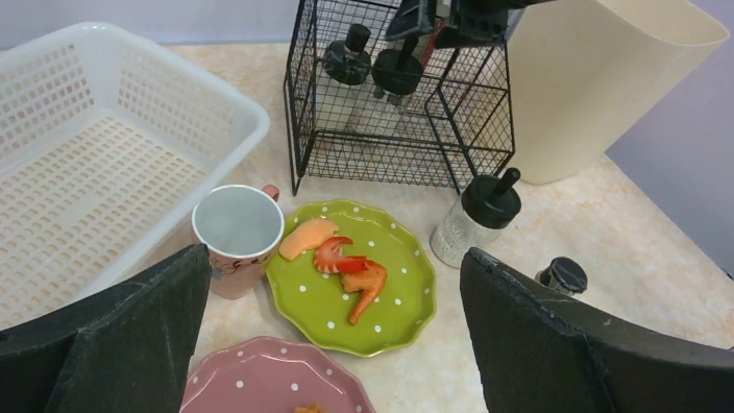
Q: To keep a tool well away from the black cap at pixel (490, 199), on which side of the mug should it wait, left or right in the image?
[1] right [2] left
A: 2
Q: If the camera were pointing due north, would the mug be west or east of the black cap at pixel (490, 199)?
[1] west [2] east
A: 1
